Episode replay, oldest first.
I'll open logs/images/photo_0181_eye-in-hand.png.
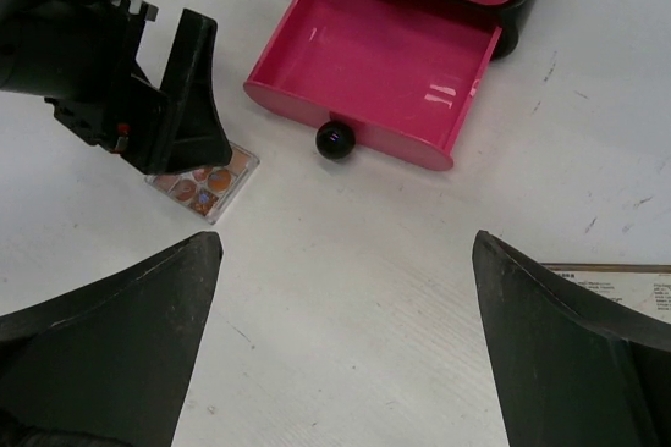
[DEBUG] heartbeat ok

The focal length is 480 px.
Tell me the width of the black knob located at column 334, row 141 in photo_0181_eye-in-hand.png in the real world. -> approx. 0.029 meters
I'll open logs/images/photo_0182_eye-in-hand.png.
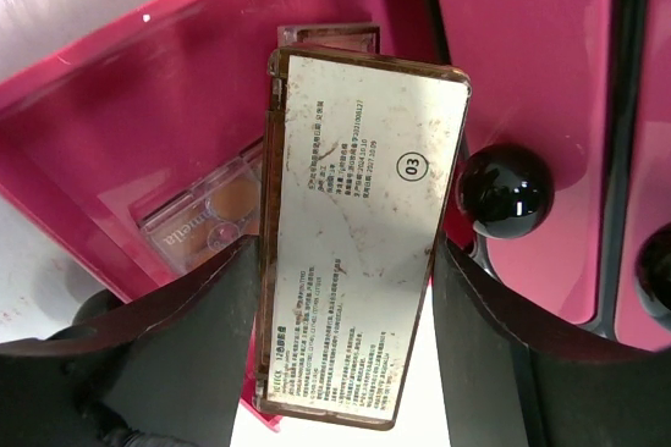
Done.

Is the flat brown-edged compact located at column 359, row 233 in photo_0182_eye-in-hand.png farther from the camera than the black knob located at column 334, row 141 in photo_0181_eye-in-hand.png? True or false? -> false
